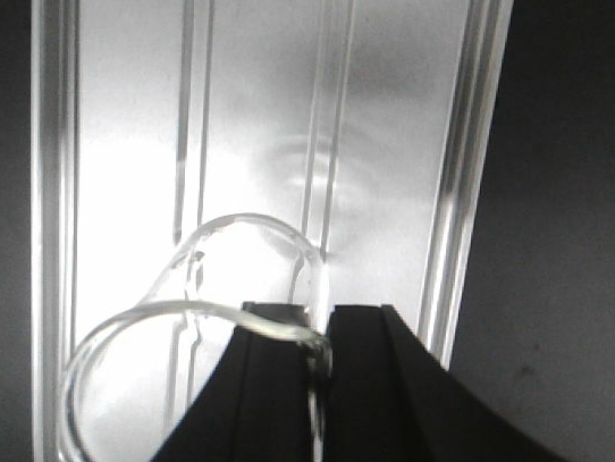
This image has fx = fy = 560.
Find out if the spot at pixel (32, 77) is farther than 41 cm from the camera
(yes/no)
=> No.
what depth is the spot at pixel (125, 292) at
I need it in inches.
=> 8.3
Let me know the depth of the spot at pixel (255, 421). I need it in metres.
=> 0.079
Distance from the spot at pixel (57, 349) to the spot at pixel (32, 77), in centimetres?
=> 10.0
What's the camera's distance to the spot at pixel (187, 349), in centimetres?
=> 21.2
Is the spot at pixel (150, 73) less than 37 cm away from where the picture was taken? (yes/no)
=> Yes.
